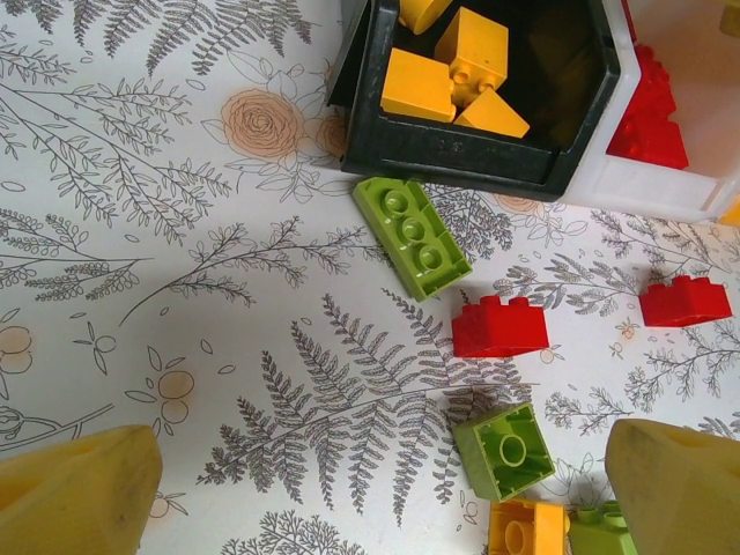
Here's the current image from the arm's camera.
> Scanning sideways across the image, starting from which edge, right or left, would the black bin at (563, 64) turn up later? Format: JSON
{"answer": "left"}
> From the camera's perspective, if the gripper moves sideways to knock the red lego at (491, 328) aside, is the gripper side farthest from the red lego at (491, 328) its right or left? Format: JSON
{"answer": "left"}
